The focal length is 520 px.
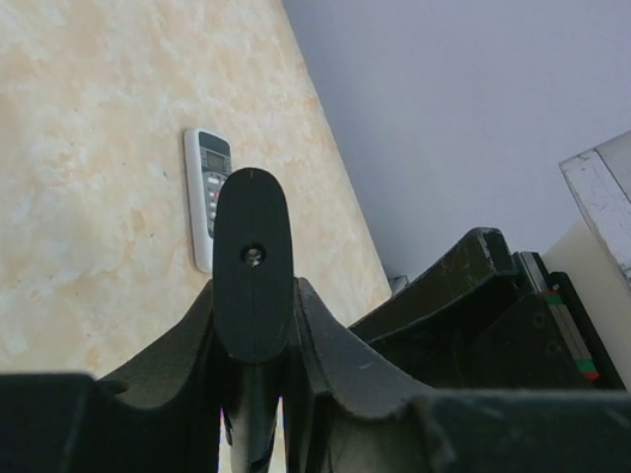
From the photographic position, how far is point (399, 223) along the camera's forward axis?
0.851m

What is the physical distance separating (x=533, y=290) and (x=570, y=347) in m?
0.024

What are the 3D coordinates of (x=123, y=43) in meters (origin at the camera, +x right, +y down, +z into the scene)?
(-0.166, -0.167, 0.427)

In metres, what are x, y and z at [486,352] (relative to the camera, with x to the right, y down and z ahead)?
(0.062, 0.042, 0.198)

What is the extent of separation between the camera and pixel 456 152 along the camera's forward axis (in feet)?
2.553

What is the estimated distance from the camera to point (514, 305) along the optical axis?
18.6 cm

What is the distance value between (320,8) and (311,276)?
0.418m

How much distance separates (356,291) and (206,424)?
61.7 cm

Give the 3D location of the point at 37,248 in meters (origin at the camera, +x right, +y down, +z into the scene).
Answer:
(-0.179, 0.008, 0.316)

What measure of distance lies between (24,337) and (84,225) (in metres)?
0.088

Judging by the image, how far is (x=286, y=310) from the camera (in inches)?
3.66

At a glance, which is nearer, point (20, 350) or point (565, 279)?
point (565, 279)

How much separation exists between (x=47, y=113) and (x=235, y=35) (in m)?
0.304

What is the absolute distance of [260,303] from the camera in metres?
0.092

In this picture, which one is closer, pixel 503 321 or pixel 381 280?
pixel 503 321

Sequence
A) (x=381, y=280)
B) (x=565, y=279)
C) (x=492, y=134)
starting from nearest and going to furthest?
1. (x=565, y=279)
2. (x=492, y=134)
3. (x=381, y=280)

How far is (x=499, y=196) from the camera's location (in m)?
0.780

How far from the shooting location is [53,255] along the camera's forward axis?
32.5 centimetres

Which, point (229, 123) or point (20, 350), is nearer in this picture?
point (20, 350)

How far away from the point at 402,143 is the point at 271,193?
729mm

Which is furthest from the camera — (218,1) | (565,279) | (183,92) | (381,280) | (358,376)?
(381,280)

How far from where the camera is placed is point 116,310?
361 mm

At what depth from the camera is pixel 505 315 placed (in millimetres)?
189
